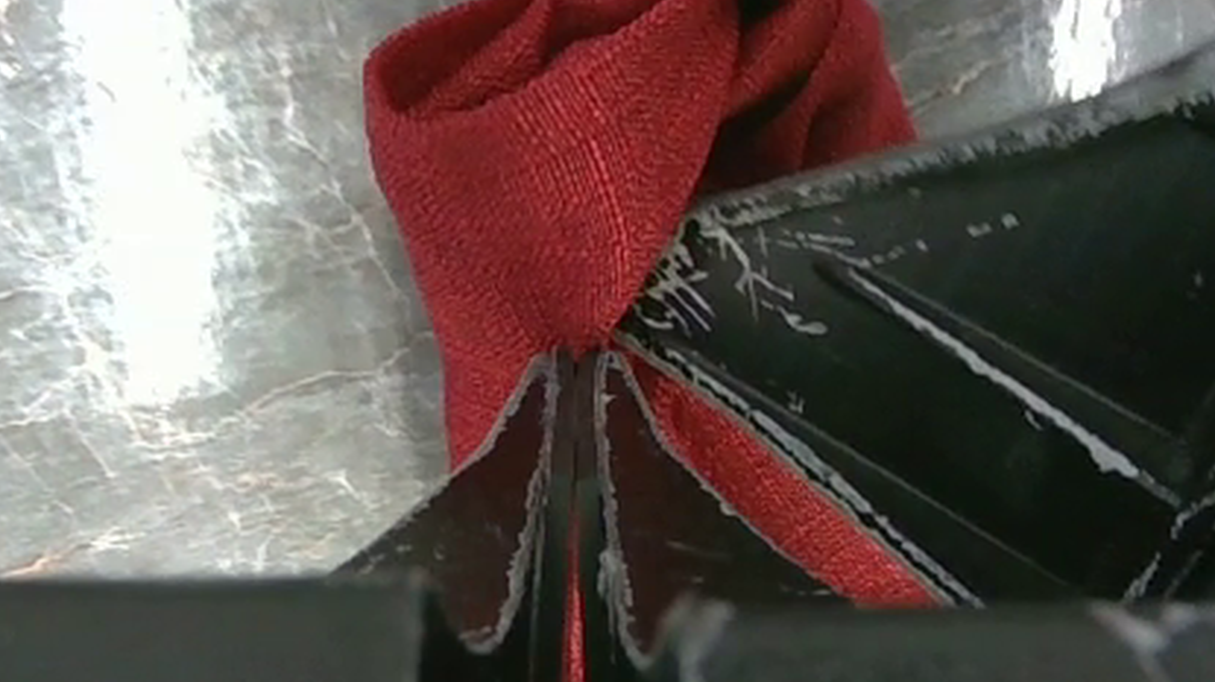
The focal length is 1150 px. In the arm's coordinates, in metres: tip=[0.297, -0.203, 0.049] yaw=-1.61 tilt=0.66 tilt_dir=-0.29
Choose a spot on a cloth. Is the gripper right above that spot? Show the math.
Cloth: pixel (551, 118)
Spot straight below the gripper: (535, 295)
Gap right in the image ≈ -0.002 m
Gap up in the image ≈ 0.035 m
Image right, in the arm's axes = (cos(yaw), sin(yaw)) = (cos(-1.61), sin(-1.61)) = (-0.039, -0.999)
Image up, in the arm's axes = (-sin(yaw), cos(yaw)) = (0.999, -0.039)
Move = gap right * image right + gap up * image up = -0.002 * (-0.039, -0.999) + 0.035 * (0.999, -0.039) = (0.035, 0.001) m
Goal = tip + move = (0.297, -0.203) + (0.035, 0.001) = (0.332, -0.202) m
Length of the move = sqrt(0.035^2 + 0.001^2) = 0.035 m
Lined up (within 0.02 m)? 0.035 >= 0.02, so no
